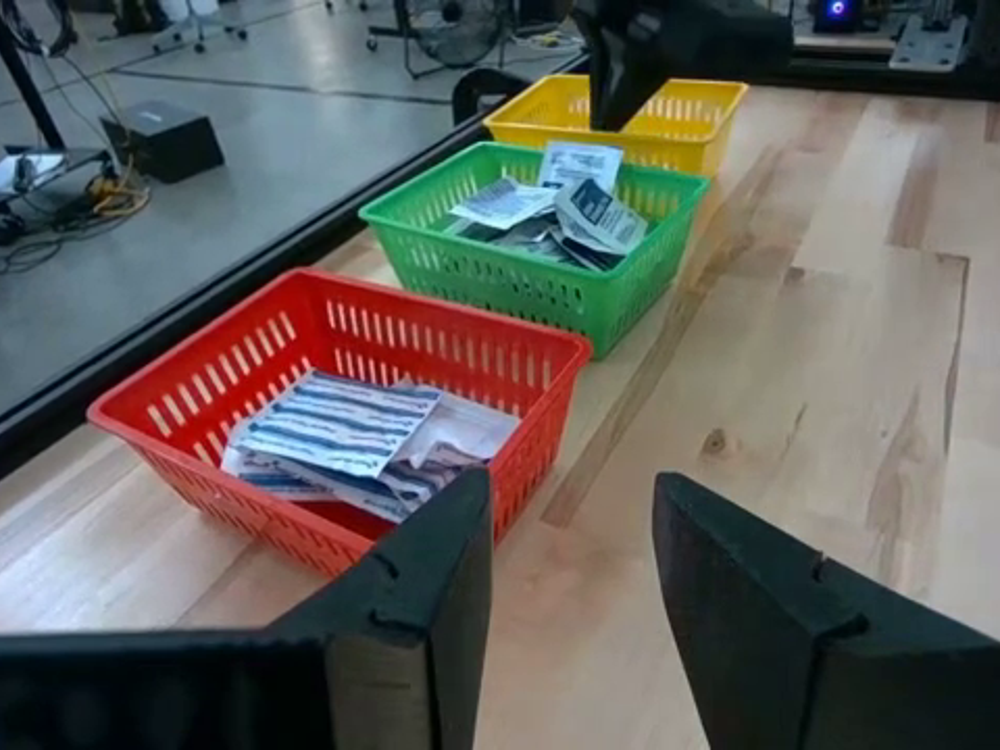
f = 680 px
Relative to the green basket at (x=457, y=269), is the gripper on the right or the left in this photo? right
Is the red basket at (x=355, y=330) to the left of the parallel jaws? (Y/N) Y
